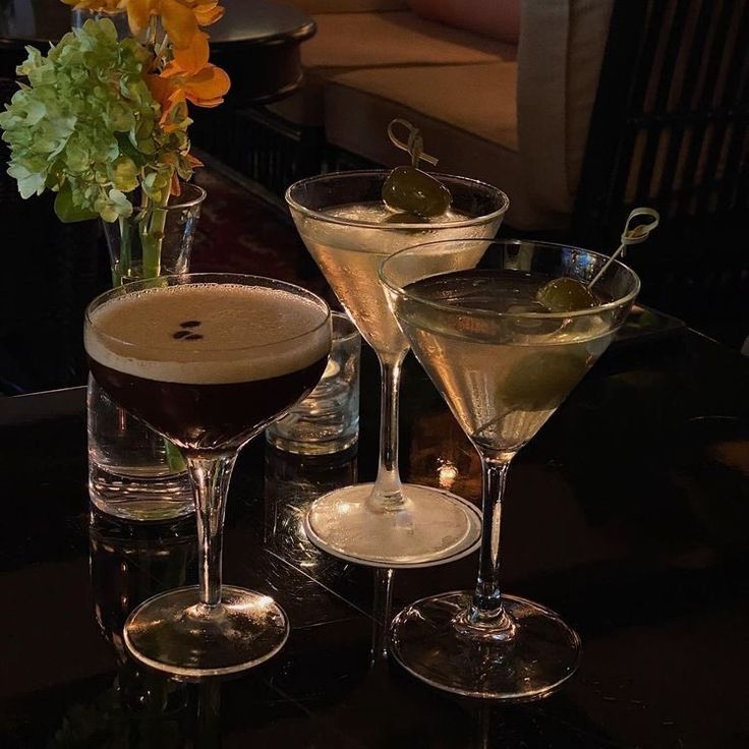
d(the glass foot at (483, 654), the olive on pick at (542, 380)): 12.0 centimetres
the point at (120, 245) / the glass vase at (112, 428) distance: 8.4 centimetres
camera depth of the water glass at (327, 402): 95.3 centimetres
viewer distance to the clear drinking glass at (499, 420): 76.9 centimetres
nearer to lens (the olive on pick at (542, 380) / the glass vase): The olive on pick
direct distance the clear drinking glass at (499, 420)–the water glass at (327, 402): 19.7 centimetres
